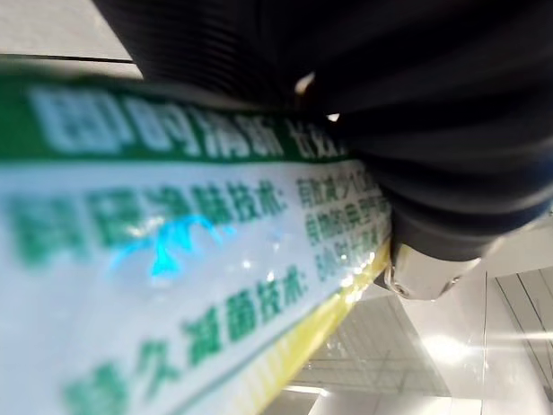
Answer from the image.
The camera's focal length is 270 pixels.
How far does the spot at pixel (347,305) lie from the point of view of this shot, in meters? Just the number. 0.077
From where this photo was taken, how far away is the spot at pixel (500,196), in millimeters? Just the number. 58
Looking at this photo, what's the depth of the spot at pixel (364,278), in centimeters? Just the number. 7.9
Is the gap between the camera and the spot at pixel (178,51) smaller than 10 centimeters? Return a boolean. true
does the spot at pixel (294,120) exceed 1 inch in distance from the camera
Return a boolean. true
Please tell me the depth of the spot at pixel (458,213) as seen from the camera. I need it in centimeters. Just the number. 6.6
